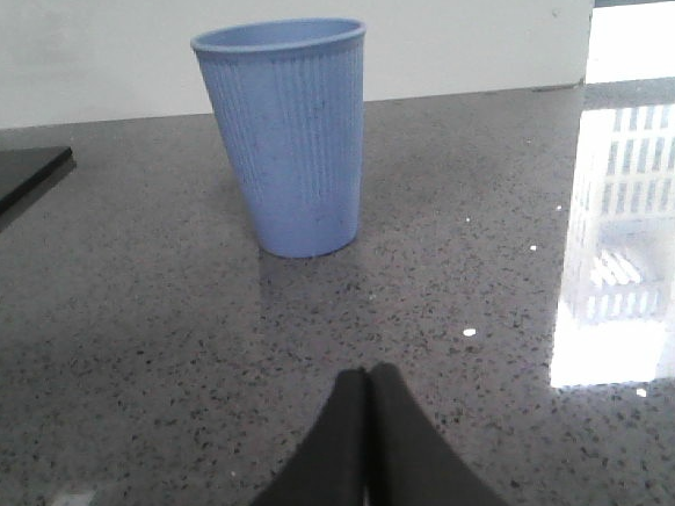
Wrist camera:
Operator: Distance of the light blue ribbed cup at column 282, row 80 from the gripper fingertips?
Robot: 0.172 metres
